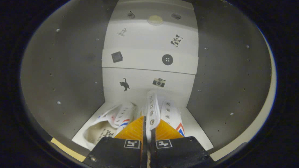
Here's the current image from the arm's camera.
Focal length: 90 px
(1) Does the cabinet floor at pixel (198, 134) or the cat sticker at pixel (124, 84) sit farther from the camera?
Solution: The cat sticker
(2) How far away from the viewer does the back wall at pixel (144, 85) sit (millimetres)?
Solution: 298 mm
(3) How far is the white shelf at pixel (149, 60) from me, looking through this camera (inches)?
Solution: 10.8 in
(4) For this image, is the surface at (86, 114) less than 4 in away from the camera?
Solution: No
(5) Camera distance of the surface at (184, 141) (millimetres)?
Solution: 64 mm
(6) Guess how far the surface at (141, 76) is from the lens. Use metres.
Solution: 0.289 m
